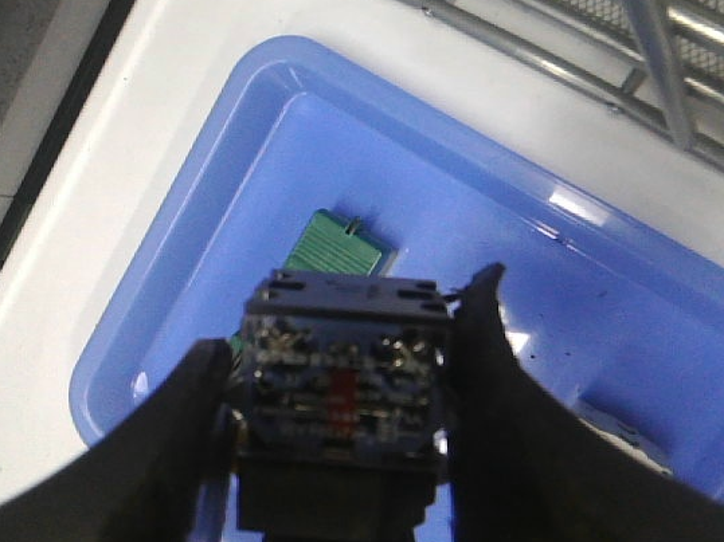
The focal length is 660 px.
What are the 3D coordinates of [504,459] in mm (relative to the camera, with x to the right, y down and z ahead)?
(19, 25, 90)

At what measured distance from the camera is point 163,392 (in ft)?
0.324

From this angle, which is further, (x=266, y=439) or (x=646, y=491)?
(x=266, y=439)

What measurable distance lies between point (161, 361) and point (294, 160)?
0.145 m

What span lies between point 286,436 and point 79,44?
36.5cm

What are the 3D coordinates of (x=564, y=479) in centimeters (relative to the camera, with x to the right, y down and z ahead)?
(2.2, 2.2, 7.4)

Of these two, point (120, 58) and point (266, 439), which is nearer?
point (266, 439)

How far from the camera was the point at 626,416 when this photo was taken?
0.322 meters

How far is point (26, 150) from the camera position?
404mm

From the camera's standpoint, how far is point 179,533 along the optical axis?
0.089 m

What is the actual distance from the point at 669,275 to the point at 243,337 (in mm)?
233

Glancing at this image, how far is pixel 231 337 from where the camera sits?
36.2 centimetres

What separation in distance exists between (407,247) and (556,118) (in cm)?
9.8

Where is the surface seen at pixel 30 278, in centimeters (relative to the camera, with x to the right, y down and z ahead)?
(-21.7, 0.5, 42.7)

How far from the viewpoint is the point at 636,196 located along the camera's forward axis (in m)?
0.317

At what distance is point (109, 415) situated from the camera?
386 millimetres

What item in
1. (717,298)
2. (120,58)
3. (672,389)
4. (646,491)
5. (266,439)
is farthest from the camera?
(120,58)

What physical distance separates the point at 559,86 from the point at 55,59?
28.7 centimetres

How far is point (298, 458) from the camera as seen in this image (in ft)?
0.357

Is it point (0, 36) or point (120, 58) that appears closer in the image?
point (0, 36)

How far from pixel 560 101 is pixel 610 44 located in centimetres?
8.4

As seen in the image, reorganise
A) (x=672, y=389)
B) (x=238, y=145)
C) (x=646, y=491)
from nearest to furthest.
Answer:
1. (x=646, y=491)
2. (x=672, y=389)
3. (x=238, y=145)

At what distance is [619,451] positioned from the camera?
0.269ft
